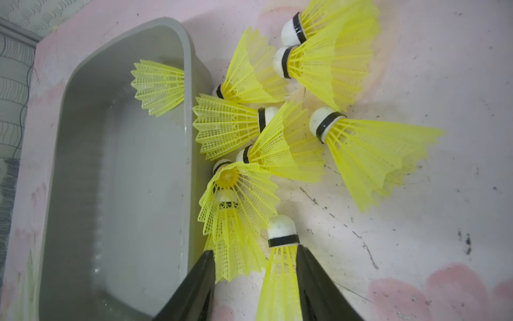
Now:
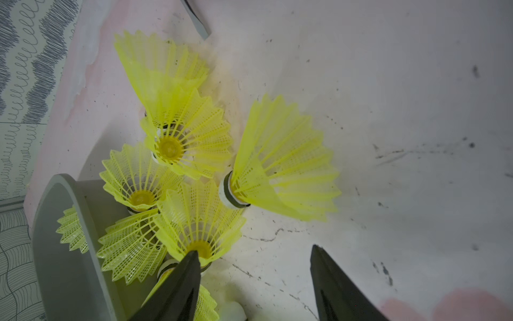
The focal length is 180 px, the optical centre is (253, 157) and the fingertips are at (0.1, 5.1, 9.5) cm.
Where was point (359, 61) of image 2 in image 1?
out of view
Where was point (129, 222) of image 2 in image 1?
[226, 102]
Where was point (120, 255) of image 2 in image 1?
[213, 123]
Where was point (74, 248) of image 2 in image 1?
[139, 97]
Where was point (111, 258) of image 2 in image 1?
[204, 120]
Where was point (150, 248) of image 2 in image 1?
[235, 137]
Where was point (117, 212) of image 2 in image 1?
[205, 89]
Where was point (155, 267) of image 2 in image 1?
[223, 154]
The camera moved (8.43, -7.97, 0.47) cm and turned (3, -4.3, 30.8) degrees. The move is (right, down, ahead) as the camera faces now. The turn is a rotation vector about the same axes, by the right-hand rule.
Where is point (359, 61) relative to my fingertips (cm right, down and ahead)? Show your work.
In image 1: out of view, so can't triangulate
Depth ≈ 10.2 cm
Right of the camera ≈ 6.0 cm
Down from the camera ≈ -5.1 cm
From the fingertips = (right, down, depth) − fingertips = (6.0, -5.1, 10.2) − (0.1, 5.1, 9.5) = (5.9, -10.2, 0.7) cm
Is that point where the fingertips would close? no
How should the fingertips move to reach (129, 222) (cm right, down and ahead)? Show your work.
In image 1: (226, 102)
Lens distortion: small, but non-square pixels can throw off triangulation
Depth ≈ 16.9 cm
Right of the camera ≈ -11.7 cm
Down from the camera ≈ 5.7 cm
From the fingertips = (right, down, depth) − fingertips = (-11.7, 5.7, 16.9) − (0.1, 5.1, 9.5) = (-11.8, 0.6, 7.4) cm
Is that point where the fingertips would close? no
